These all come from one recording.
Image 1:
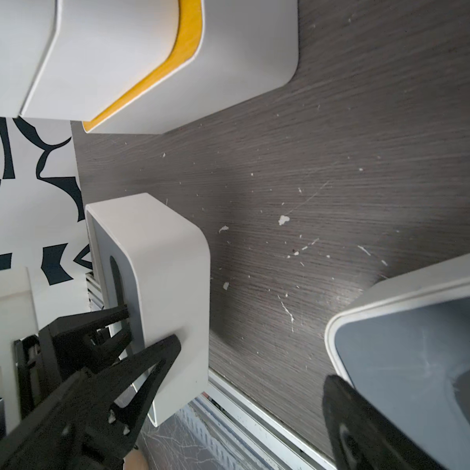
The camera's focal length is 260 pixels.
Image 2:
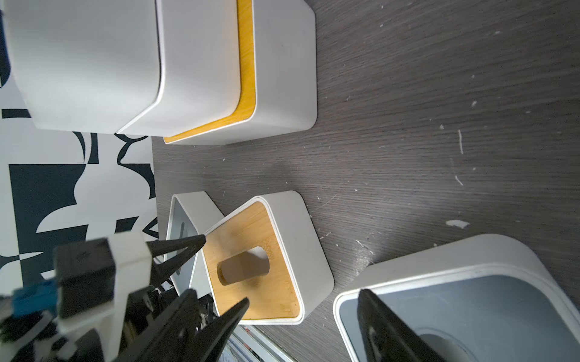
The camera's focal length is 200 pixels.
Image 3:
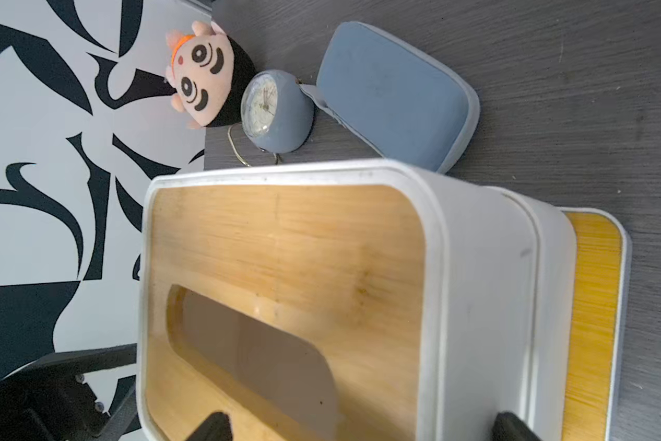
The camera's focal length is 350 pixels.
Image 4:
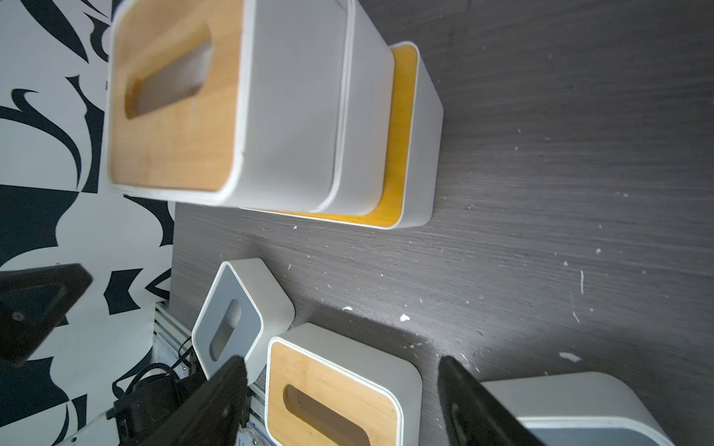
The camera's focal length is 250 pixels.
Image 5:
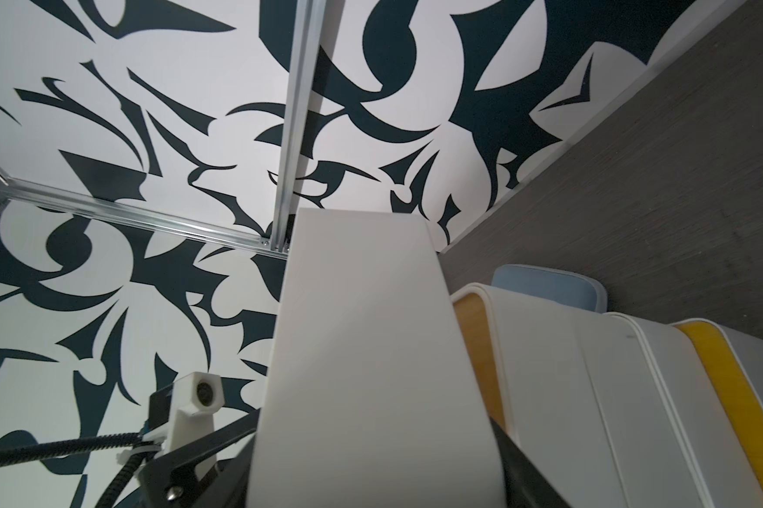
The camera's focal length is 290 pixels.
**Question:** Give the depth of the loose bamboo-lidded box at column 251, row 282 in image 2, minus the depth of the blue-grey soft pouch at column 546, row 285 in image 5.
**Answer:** -0.16 m.

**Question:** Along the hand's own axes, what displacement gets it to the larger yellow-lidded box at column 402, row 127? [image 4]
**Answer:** Right: 0.04 m, up: 0.07 m and forward: 0.13 m.

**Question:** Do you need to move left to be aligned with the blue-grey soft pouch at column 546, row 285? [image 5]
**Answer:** No.

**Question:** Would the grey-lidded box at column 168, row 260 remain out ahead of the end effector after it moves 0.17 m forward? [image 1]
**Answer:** No.

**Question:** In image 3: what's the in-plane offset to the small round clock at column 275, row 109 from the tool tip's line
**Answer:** Left: 0.10 m and up: 0.02 m.

